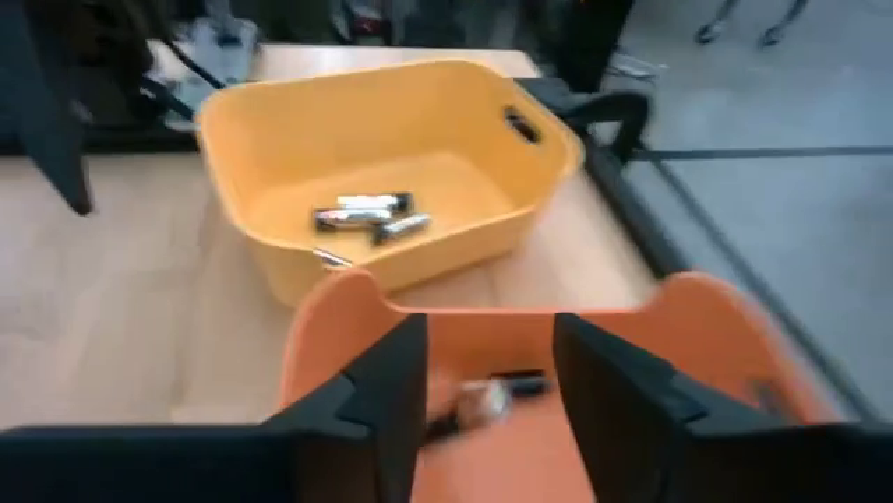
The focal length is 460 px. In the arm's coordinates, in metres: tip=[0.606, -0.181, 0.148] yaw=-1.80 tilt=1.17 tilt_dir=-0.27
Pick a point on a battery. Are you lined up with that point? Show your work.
Battery: pixel (489, 396)
Going straight down, the gripper lands: below the picture
Error right in the picture ≈ 0.022 m
Error up in the picture ≈ 0.048 m
Picture right, in the arm's axes = (cos(yaw), sin(yaw)) = (cos(-1.80), sin(-1.80)) = (-0.227, -0.974)
Picture up, in the arm's axes = (-sin(yaw), cos(yaw)) = (0.974, -0.227)
Move = error right × picture right + error up × picture up = 0.022 × (-0.227, -0.974) + 0.048 × (0.974, -0.227) = (0.042, -0.032) m
Goal = tip + move = (0.606, -0.181) + (0.042, -0.032) = (0.648, -0.213) m
Length of the move = √(0.042² + (-0.032)²) = 0.053 m
Lined up (within 0.02 m)? 0.053 ≥ 0.02, so no
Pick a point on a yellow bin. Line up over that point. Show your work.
Yellow bin: pixel (378, 155)
Going straight down, the gripper lands: below the picture
Error right in the picture ≈ -0.055 m
Error up in the picture ≈ 0.241 m
Picture right, in the arm's axes = (cos(yaw), sin(yaw)) = (cos(-1.80), sin(-1.80)) = (-0.227, -0.974)
Picture up, in the arm's axes = (-sin(yaw), cos(yaw)) = (0.974, -0.227)
Move = error right × picture right + error up × picture up = -0.055 × (-0.227, -0.974) + 0.241 × (0.974, -0.227) = (0.247, -0.001) m
Goal = tip + move = (0.606, -0.181) + (0.247, -0.001) = (0.853, -0.182) m
Length of the move = √(0.247² + (-0.001)²) = 0.247 m
Lined up before the move (within 0.02 m)? 0.247 ≥ 0.02, so no
